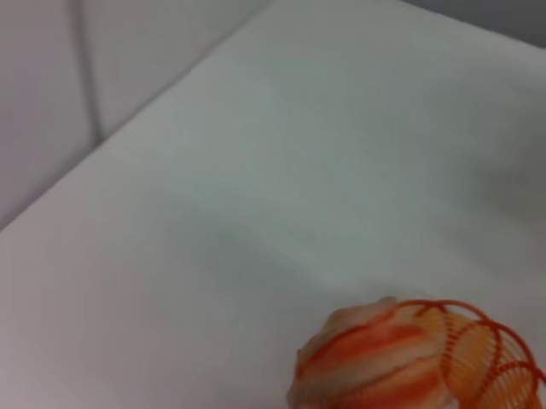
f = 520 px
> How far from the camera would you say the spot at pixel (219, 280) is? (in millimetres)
357 mm.
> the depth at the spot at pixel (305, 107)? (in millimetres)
488 mm.
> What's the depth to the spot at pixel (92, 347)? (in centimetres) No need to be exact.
32 cm.
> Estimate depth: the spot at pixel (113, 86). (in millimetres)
394 mm.
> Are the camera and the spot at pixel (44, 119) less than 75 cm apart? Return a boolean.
True
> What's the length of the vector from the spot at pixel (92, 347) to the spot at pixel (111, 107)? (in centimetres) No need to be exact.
18 cm.
